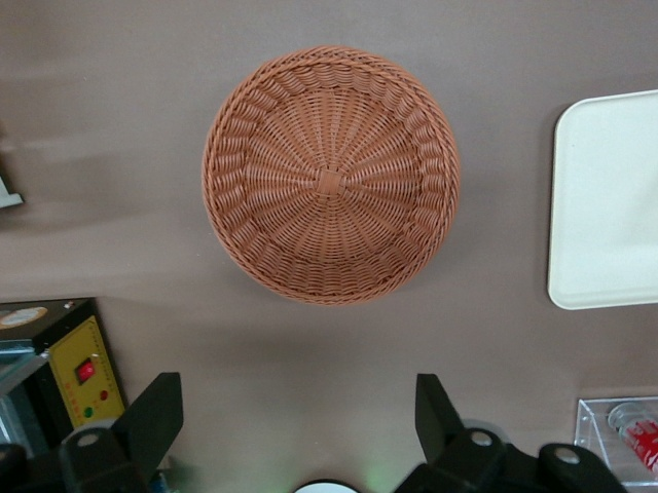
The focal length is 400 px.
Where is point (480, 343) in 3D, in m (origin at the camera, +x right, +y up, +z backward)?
(0.211, -0.130, -0.564)

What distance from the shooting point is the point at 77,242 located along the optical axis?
1.820 feet

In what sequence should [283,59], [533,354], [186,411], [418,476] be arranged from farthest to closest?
1. [186,411]
2. [533,354]
3. [283,59]
4. [418,476]

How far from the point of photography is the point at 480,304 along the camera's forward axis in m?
0.545

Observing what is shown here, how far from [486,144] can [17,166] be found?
60.4cm

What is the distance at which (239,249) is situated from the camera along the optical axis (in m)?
0.490

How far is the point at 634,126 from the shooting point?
0.459m

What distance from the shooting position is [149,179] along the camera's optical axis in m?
0.519

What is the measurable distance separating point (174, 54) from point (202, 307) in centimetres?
33.1

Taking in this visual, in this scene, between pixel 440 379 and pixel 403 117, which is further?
pixel 440 379

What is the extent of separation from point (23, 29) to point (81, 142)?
13.4 centimetres

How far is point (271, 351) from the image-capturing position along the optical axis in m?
0.592

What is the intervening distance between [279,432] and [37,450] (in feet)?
1.045

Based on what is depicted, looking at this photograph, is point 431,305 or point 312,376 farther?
point 312,376

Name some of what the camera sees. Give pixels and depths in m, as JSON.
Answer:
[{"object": "basket", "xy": [329, 175], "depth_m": 0.489}]

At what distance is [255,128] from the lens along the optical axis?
18.69 inches

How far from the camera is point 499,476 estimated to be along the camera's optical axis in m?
0.095

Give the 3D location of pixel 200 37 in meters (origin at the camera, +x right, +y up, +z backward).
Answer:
(-0.152, 0.250, -0.460)
